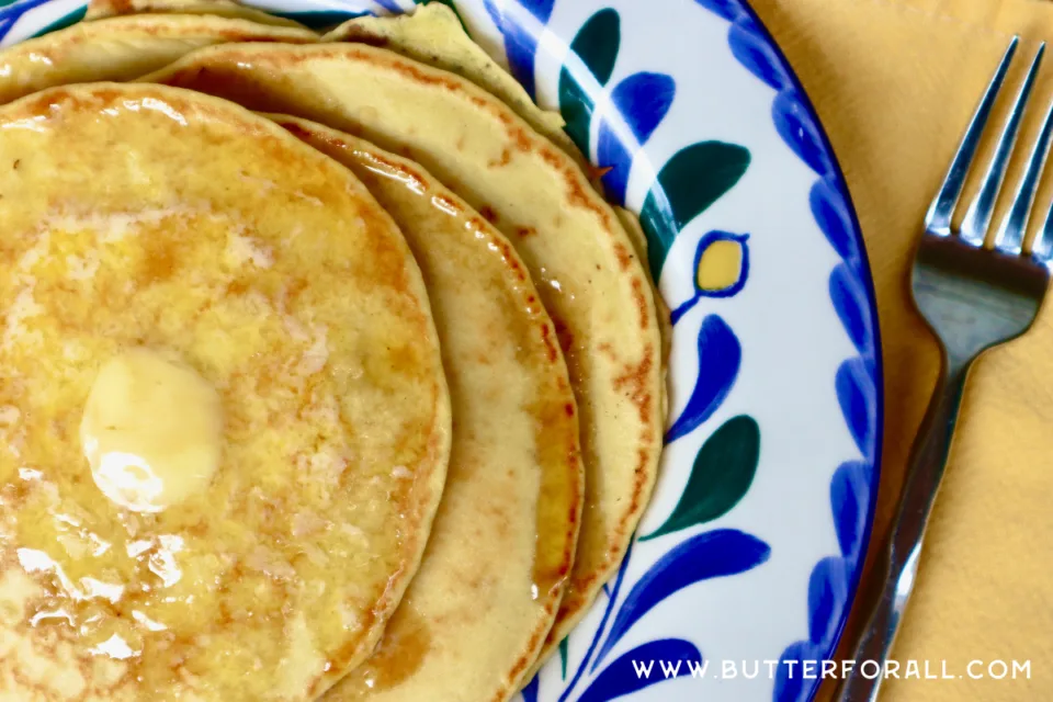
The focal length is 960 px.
the melting butter pat aperture needed: 0.025 metres
point-to-point distance the pancake seen at (530, 219)–the melting butter pat seen at (150, 431): 0.078 metres
the fork tine seen at (998, 163) tip-to-tip length: 0.042 metres
